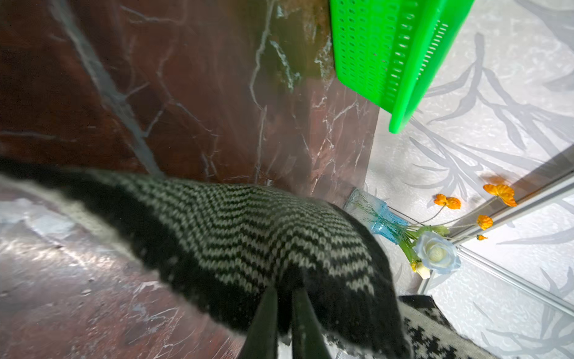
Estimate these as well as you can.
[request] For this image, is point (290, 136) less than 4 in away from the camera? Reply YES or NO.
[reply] NO
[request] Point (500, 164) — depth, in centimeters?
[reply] About 49.6 cm.
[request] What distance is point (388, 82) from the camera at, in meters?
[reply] Looks like 0.196 m.
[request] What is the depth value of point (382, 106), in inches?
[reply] 9.1 in, roughly.
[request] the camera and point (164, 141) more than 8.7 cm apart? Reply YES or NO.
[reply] YES
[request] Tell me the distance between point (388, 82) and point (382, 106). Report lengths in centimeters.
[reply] Estimated: 3.8 cm.
